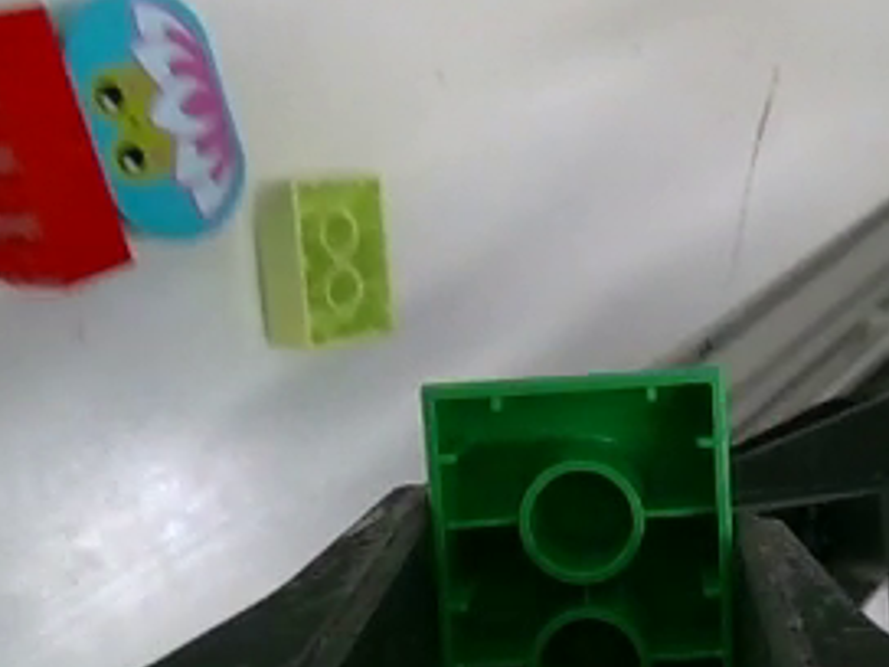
**Suppose you list the objects from nearest to farthest relative to the camera. Is the yellow-green brick at (x=321, y=259) listed later than the green brick at (x=583, y=639)?**
Yes.

**Seen by the camera, which item is not farther right, the red brick at (x=11, y=152) or the yellow-green brick at (x=321, y=259)?**
The red brick.

**Reading the objects left to right like words in a sentence, does the red brick at (x=11, y=152) come after or before the green brick at (x=583, y=639)?**
Before.

**Sliding the green brick at (x=583, y=639) straight sideways in the image until it meets the yellow-green brick at (x=321, y=259), which direction would it travel: left or right?**
Left.

**Suppose a leash fixed at the camera lets a toy go as far as the green brick at (x=583, y=639) at most. Could the toy get to the red brick at (x=11, y=152)?**
No.

